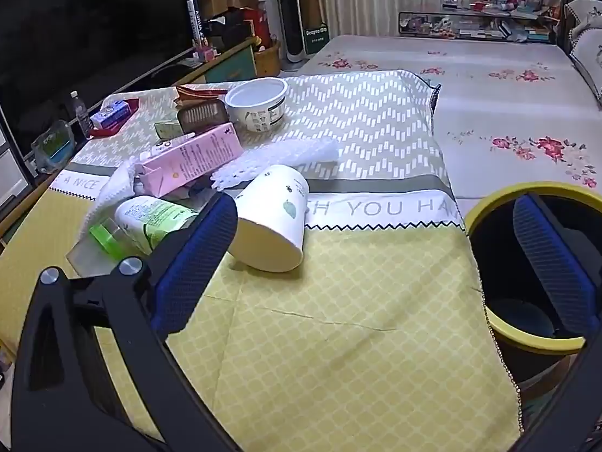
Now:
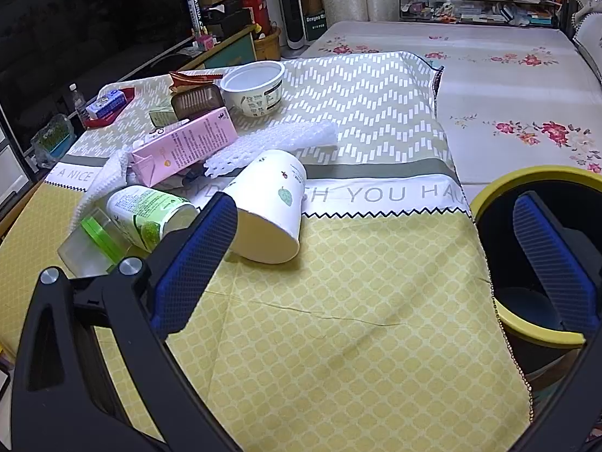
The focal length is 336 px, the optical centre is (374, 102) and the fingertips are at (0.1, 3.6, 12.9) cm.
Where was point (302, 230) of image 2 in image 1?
[305, 241]
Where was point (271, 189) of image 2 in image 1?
[276, 202]
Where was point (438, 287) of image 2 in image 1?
[432, 295]
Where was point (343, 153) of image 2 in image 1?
[343, 168]
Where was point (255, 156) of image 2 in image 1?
[260, 170]
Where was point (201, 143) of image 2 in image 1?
[208, 157]
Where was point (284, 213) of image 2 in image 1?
[288, 225]
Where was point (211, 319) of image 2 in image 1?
[218, 323]
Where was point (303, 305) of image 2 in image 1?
[307, 311]
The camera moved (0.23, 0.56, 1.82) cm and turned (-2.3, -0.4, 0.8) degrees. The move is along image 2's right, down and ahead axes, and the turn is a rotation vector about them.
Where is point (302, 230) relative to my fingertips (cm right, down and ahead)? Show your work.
Same point in image 1: (305, 241)
Lens distortion: too large to triangulate
Depth ≈ 27.0 cm
Right of the camera ≈ -6.2 cm
Down from the camera ≈ 11.1 cm
Offset = (right, down, depth) − fingertips = (-6.2, 11.1, 27.0) − (0.1, 3.6, 12.9) = (-6.3, 7.5, 14.1) cm
Between the fingers? no
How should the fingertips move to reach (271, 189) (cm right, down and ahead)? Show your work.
Same point in image 1: (276, 202)
Lens distortion: too large to triangulate
Depth ≈ 24.1 cm
Right of the camera ≈ -7.9 cm
Down from the camera ≈ 6.6 cm
Offset = (right, down, depth) − fingertips = (-7.9, 6.6, 24.1) − (0.1, 3.6, 12.9) = (-8.0, 3.0, 11.2) cm
Between the fingers? no
